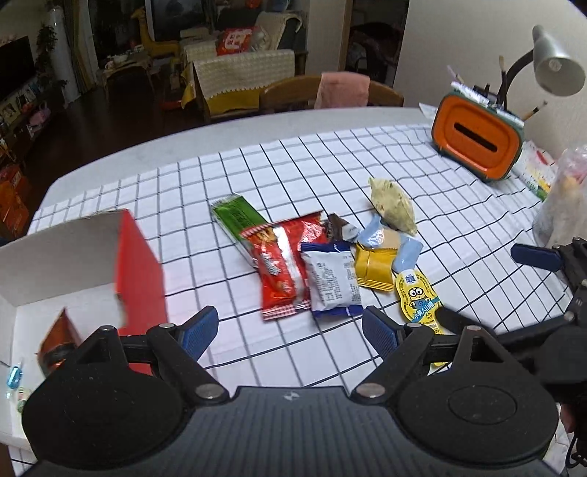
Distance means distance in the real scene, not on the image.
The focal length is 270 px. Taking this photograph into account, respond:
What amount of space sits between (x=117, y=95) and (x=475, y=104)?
3.702 metres

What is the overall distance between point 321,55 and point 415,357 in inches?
89.37

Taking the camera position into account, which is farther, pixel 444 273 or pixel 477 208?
pixel 477 208

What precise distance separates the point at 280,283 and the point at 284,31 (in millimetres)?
2020

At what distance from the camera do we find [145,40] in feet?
9.444

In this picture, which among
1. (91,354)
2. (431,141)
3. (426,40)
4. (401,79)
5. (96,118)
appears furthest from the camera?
(96,118)

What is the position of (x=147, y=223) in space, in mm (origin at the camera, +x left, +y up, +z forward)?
(204, 30, 358)

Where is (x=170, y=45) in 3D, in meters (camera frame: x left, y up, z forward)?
(1.821, 3.021, 3.067)

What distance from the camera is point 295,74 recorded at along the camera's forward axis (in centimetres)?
178.9

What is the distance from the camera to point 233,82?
1.624 m

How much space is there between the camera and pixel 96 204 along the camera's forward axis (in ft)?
1.254

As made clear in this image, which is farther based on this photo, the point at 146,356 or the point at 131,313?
the point at 131,313

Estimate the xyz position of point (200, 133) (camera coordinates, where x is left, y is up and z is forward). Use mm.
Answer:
(185, 230, 514)

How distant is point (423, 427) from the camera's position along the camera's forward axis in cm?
4.1

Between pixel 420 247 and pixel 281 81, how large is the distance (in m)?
0.590

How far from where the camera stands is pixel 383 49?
99.66 inches

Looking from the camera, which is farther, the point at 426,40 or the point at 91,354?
the point at 426,40

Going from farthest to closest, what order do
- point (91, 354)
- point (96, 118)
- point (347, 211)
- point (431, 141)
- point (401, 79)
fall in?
point (96, 118), point (401, 79), point (431, 141), point (347, 211), point (91, 354)

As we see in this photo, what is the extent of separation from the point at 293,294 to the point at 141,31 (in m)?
4.714

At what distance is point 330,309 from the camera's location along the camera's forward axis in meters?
0.267

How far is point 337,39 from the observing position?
1.683 metres

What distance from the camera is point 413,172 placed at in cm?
45.5

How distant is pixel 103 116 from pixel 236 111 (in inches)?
67.84
